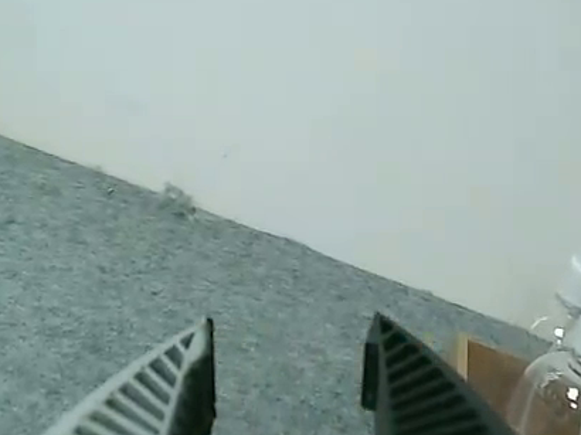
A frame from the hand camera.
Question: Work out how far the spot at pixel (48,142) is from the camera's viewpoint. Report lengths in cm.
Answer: 54.7

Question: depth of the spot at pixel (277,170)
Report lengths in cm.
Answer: 50.0

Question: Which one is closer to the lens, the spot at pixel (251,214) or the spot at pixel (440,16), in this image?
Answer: spot at pixel (440,16)

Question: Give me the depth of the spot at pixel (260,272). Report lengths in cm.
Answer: 44.3

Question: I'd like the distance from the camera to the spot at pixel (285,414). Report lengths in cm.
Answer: 33.2

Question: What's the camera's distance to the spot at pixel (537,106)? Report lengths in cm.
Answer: 42.6

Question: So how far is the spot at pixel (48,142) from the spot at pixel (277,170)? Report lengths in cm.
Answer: 20.3

